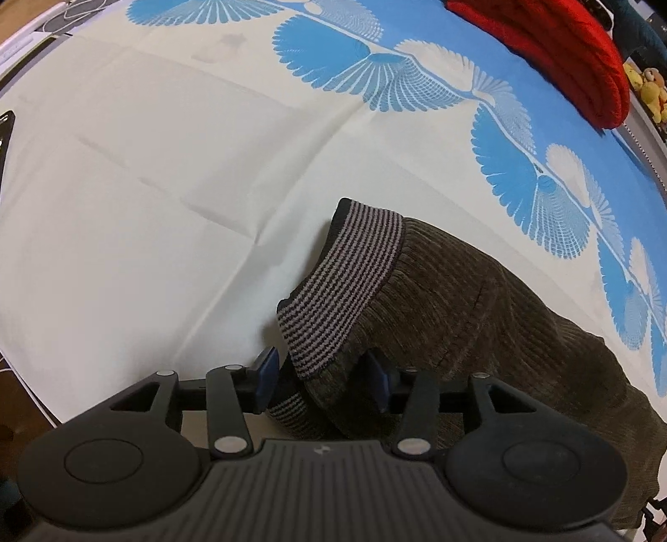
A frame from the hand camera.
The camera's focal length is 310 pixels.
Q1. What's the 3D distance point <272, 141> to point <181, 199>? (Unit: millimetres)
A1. 98 mm or so.

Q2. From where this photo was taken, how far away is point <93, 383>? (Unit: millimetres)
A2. Looks like 165 mm.

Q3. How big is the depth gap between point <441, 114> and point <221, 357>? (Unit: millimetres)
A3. My estimate is 146 mm.

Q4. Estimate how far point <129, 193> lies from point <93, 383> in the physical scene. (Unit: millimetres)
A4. ~155 mm

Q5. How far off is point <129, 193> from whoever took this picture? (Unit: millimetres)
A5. Close to 215 mm.

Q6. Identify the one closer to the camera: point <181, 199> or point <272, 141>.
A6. Point <181, 199> is in front.

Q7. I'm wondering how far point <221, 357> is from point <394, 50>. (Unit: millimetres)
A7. Just about 457 mm.

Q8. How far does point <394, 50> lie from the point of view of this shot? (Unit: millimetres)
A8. Around 374 mm.

